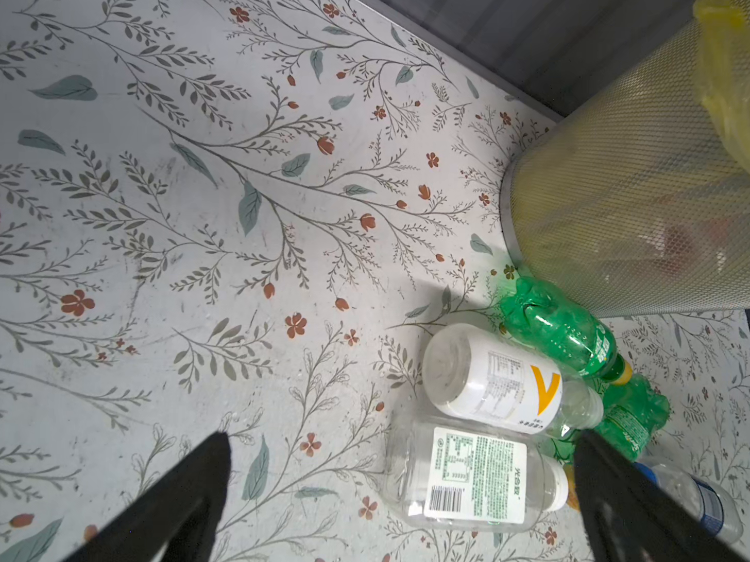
| fingers to the white-labelled bottle at (491,383) forward along the tool axis | 12.2 cm. |
| the white-labelled bottle at (491,383) lateral offset from jaws | 6.8 cm to the right. |
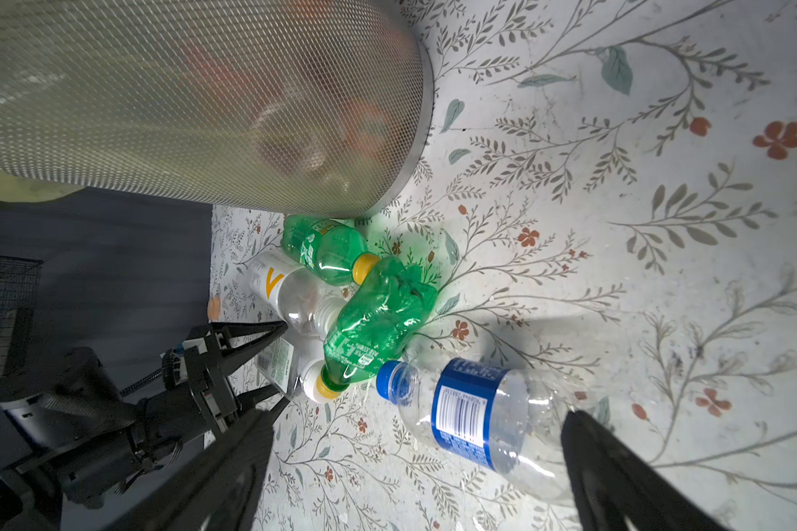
| fingers to the blue-capped bottle at (489,413) forward along the tool axis | 5.4 cm. |
| the green bottle at (326,245) lateral offset from jaws | 8.8 cm to the left. |
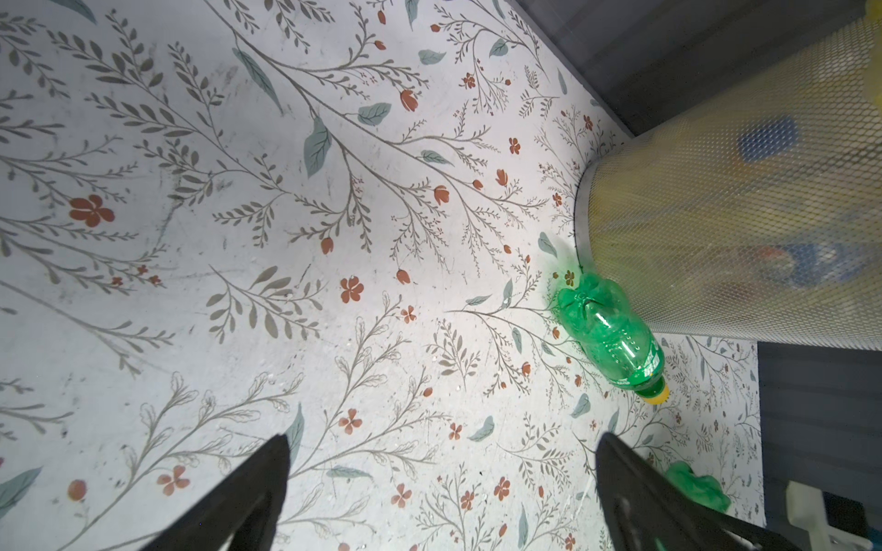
| fingers to the crushed green bottle at (598,318) forward along the tool axis | 16.8 cm. |
| the crushed green bottle at (598,318) lateral offset from jaws | 14.4 cm to the right. |
